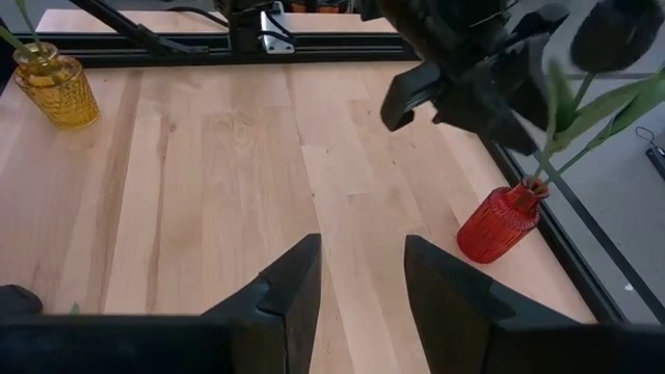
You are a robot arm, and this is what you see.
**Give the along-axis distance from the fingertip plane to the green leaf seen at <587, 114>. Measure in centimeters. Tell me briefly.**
15.8 cm from the fingertips.

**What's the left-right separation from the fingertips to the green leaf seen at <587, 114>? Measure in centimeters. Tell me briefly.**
17.9 cm to the right, roughly.

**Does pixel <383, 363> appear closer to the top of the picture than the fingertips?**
No.

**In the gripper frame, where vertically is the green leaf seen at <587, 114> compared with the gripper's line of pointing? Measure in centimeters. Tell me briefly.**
Shift 2.0 cm up to line up.

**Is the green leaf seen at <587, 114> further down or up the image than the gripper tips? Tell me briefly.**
The green leaf seen at <587, 114> is further up in the image.

